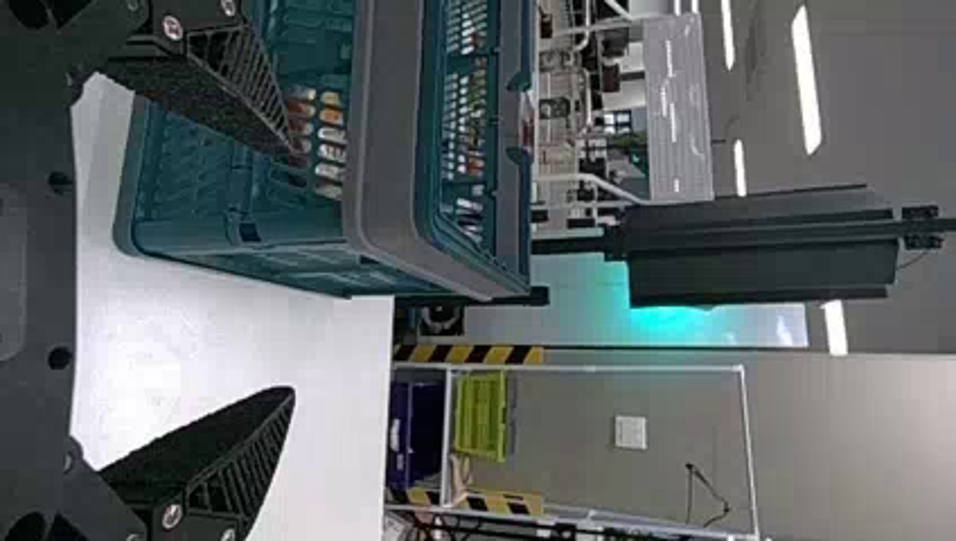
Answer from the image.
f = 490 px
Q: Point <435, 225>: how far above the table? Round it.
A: 25 centimeters.
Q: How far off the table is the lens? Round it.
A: 36 centimeters.
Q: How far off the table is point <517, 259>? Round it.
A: 23 centimeters.
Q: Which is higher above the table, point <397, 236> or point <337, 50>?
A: Point <397, 236>.
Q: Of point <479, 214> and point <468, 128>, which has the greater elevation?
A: Point <479, 214>.
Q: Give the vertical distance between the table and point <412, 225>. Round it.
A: 23 centimeters.
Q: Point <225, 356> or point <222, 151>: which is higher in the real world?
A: Point <222, 151>.
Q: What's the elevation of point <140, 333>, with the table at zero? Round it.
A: 0 centimeters.
